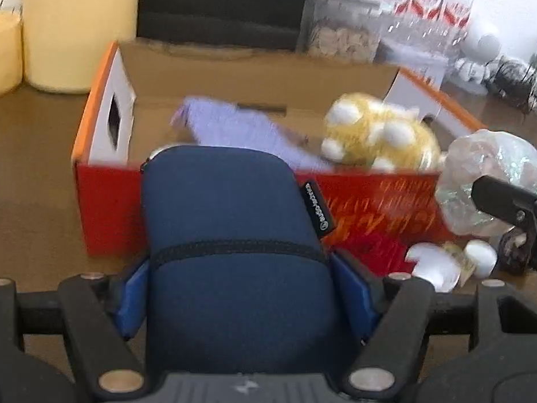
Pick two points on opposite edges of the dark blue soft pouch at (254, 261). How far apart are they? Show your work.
Real span ≈ 5.5 cm
Endpoints: (150, 264), (325, 259)
Span in pixels = √((325 − 150)² + (264 − 259)²) = 175 px
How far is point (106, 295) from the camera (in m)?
0.101
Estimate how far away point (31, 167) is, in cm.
32.4
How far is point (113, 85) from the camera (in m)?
0.348
